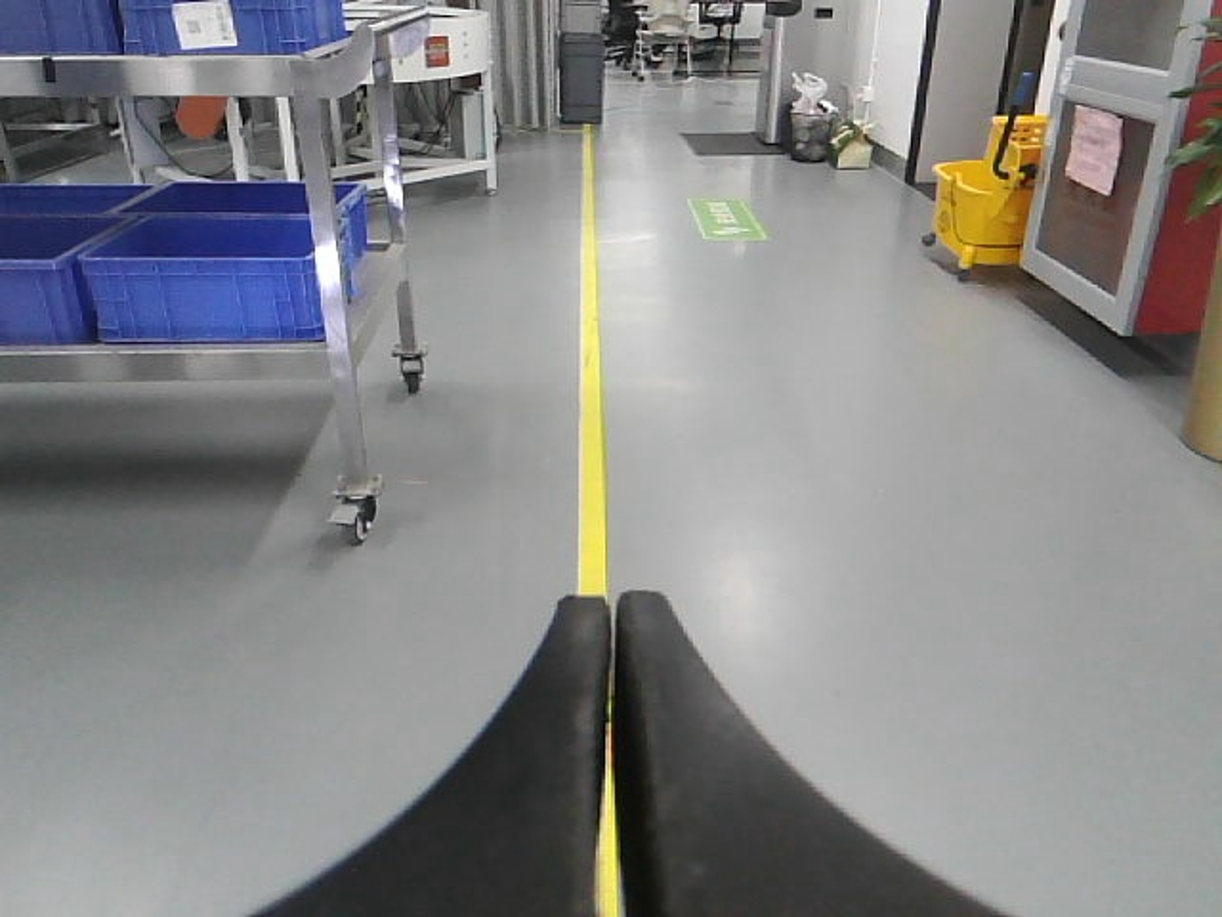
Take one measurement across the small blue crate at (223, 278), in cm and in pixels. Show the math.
Physical size ≈ 41.1 cm
Endpoints: (86, 278), (316, 278)
Size in the image = 316 − 86 = 230 px
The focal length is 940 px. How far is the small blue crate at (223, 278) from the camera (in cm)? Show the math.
Depth = focal length × physical size / size in the image = 940 × 41.1 / 230 = 168.0 cm
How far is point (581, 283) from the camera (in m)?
3.40
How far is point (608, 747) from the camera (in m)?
0.10
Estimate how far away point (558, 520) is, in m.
1.96
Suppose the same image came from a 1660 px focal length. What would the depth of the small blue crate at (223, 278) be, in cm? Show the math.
Depth = focal length × physical size / size in the image = 1660 × 41.1 / 230 = 296.6 cm
